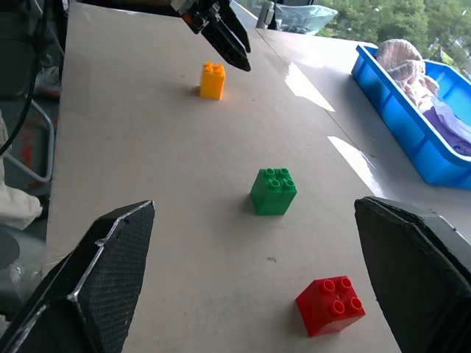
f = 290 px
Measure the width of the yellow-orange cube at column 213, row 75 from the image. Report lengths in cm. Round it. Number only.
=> 3
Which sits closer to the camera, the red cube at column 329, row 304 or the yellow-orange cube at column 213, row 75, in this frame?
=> red cube
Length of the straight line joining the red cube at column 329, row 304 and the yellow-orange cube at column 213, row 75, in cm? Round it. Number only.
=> 30
